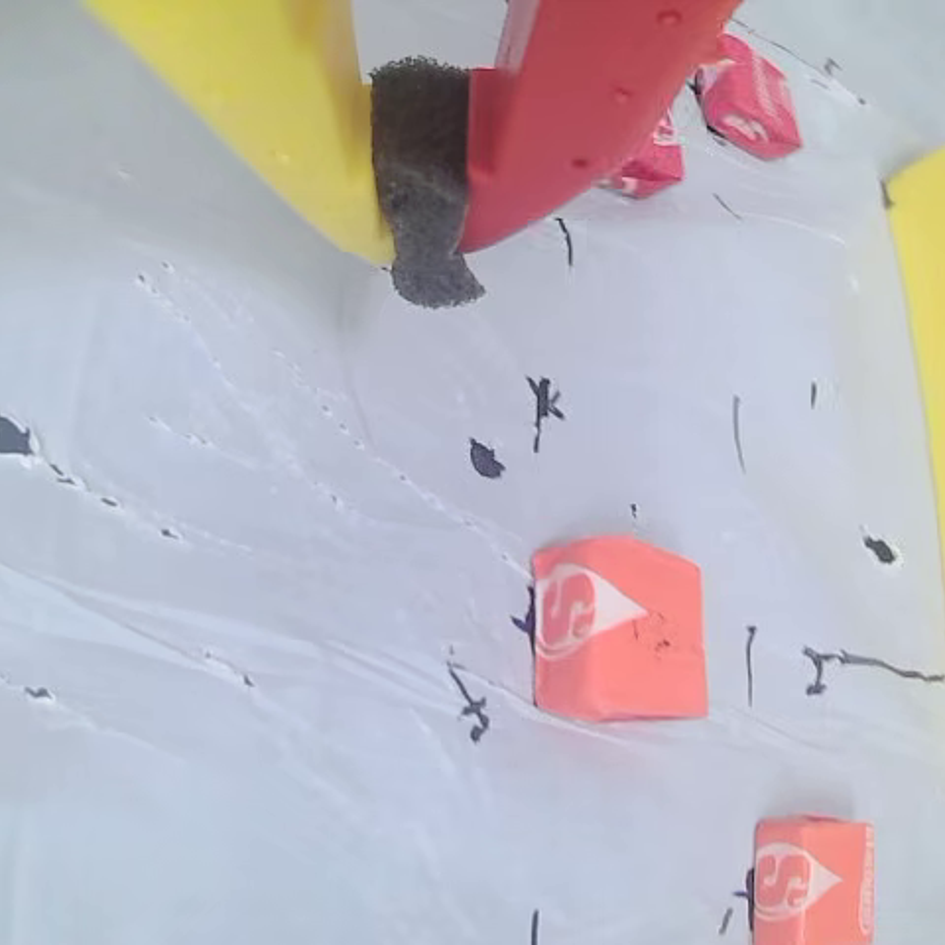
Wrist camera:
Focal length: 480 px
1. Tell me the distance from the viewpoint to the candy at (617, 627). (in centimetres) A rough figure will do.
27 centimeters.
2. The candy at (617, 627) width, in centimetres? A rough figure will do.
10 centimeters.
